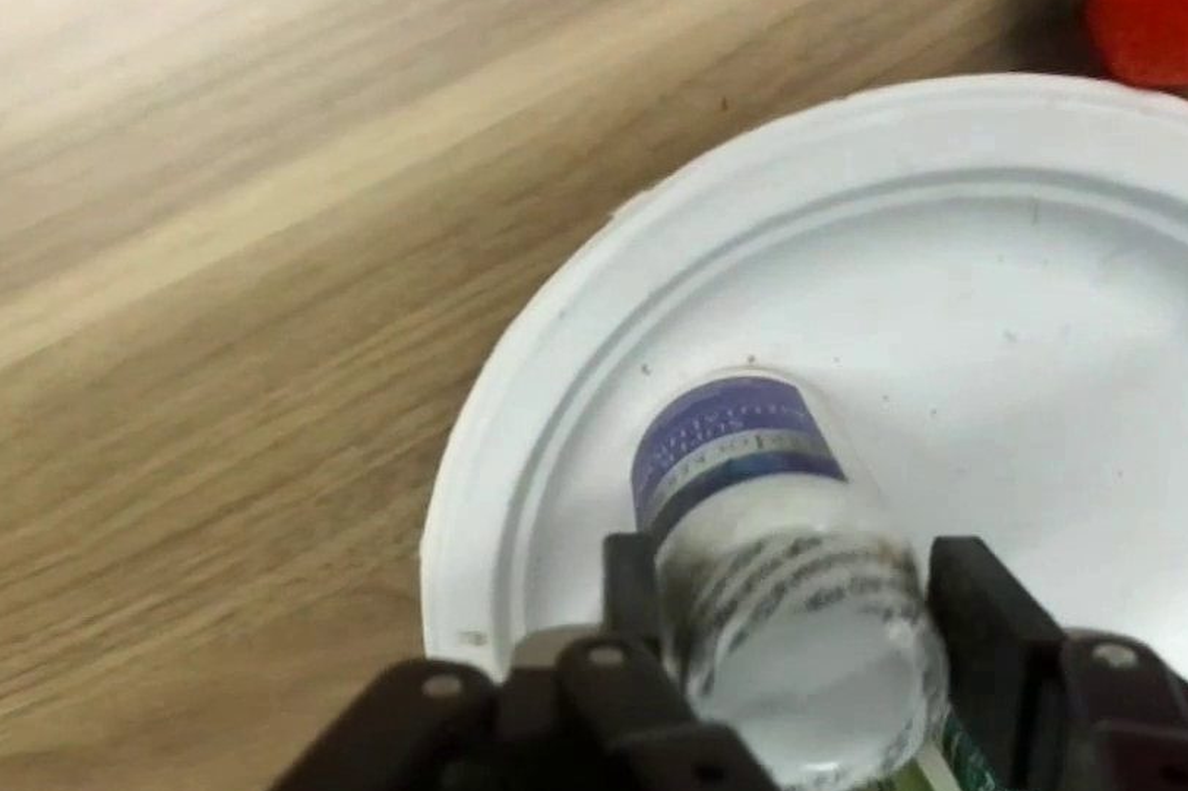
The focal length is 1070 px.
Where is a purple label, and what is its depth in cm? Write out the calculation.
Location: (736, 432)
Edges: (632, 480), (812, 417)
Span in the image = sqrt((812 - 632)**2 + (480 - 417)**2) = 191 px
True span ~ 3.6 cm
Distance = focal length * true span / span in the image = 1070 * 3.6 / 191 = 20.2 cm
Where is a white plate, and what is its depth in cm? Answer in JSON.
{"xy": [1100, 312], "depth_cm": 22.2}
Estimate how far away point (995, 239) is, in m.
0.212
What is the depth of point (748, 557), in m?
0.153
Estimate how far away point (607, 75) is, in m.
0.204
